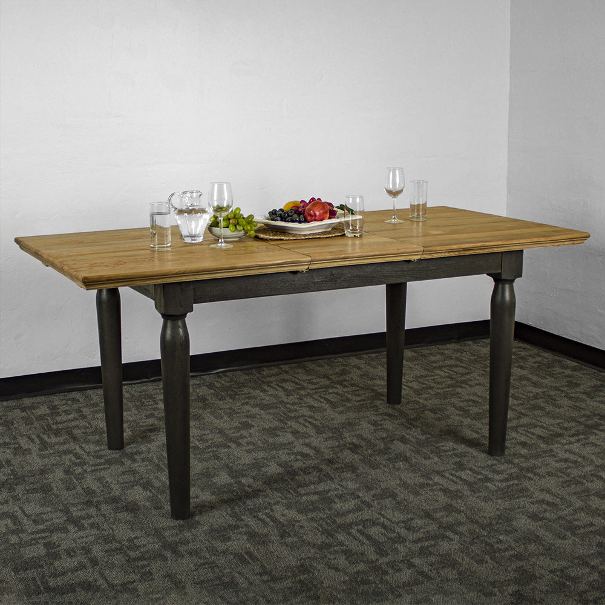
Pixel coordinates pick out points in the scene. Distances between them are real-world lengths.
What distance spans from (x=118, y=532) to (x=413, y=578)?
856mm

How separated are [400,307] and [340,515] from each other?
3.47 feet

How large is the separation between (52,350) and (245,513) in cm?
151

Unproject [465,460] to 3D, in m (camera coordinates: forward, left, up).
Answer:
(2.71, -0.57, -0.55)

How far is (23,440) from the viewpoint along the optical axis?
293 centimetres

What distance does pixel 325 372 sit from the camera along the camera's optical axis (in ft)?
12.2

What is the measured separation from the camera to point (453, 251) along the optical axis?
8.00 ft

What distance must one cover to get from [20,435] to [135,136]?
137cm

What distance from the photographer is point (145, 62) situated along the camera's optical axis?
338cm

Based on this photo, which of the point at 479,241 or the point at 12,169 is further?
the point at 12,169

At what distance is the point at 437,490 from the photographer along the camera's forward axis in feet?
8.17

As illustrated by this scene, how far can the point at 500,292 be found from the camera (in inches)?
102

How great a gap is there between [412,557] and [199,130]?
7.21 ft

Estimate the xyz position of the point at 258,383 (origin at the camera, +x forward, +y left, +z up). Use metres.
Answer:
(3.57, 0.20, -0.37)

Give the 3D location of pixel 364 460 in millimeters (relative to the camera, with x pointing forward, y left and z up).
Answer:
(2725, -218, -553)

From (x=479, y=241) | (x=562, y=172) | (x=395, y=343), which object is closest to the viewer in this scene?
(x=479, y=241)

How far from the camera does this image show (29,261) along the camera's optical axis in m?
3.35

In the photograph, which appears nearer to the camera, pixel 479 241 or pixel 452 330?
pixel 479 241

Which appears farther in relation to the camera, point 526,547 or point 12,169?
point 12,169

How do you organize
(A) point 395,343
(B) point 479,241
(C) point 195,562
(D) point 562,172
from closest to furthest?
(C) point 195,562, (B) point 479,241, (A) point 395,343, (D) point 562,172

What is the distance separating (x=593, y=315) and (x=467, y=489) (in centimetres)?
163

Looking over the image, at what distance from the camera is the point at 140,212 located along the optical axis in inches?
138

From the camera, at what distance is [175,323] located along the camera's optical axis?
7.09 feet
